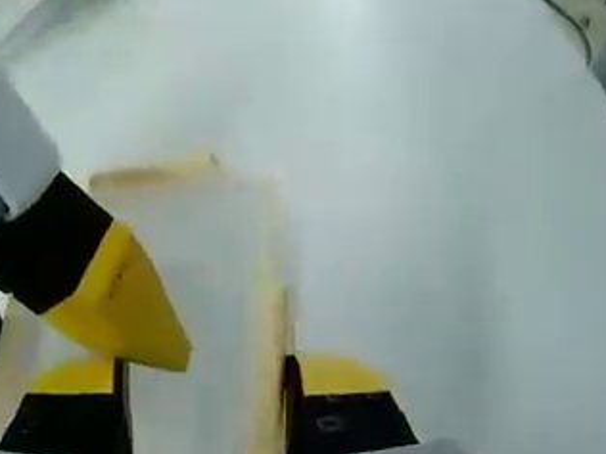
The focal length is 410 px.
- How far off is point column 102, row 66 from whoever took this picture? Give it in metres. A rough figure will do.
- 0.37m
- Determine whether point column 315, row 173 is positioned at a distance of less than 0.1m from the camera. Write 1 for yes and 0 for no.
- 0
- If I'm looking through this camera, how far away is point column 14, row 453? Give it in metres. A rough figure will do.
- 0.05m
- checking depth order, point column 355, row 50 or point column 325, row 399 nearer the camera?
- point column 325, row 399
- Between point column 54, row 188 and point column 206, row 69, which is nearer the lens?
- point column 54, row 188
